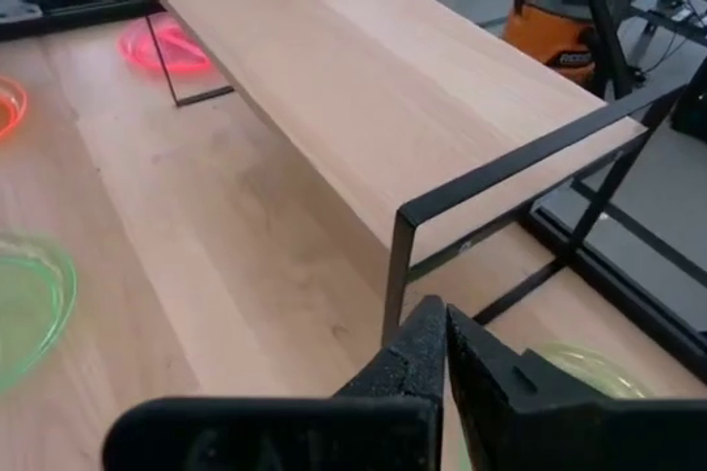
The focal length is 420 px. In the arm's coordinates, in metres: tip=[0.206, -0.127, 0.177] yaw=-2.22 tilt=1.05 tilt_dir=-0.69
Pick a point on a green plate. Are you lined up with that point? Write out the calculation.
Green plate: at (24, 266)
Going straight down, the gripper lands at: (392, 468)
Offset right in the image ≈ -0.283 m
Offset up in the image ≈ 0.129 m
Image right, in the arm's axes = (cos(yaw), sin(yaw)) = (cos(-2.22), sin(-2.22)) = (-0.605, -0.797)
Image up, in the arm's axes = (-sin(yaw), cos(yaw)) = (0.797, -0.605)
Move = offset right · image right + offset up · image up = -0.283 · (-0.605, -0.797) + 0.129 · (0.797, -0.605) = (0.274, 0.148) m
Target = tip + move = (0.206, -0.127) + (0.274, 0.148) = (0.480, 0.021) m
Length of the move = √(0.274² + 0.148²) = 0.311 m
Lined up (within 0.02 m)? 0.311 ≥ 0.02, so no
